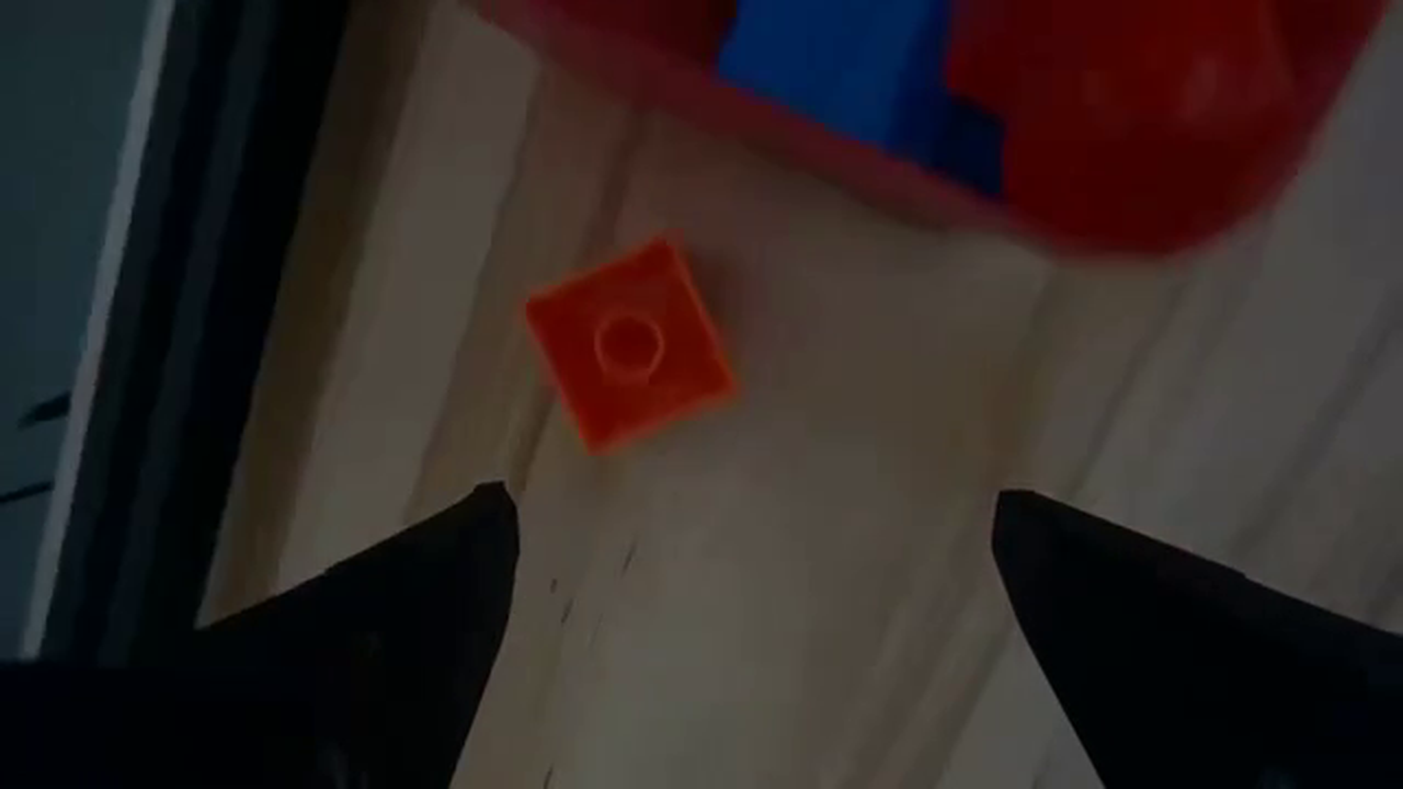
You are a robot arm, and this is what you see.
To grasp the small orange block, the gripper must open about 1.3 inches.
The distance between the lens and the small orange block is 5.2 inches.
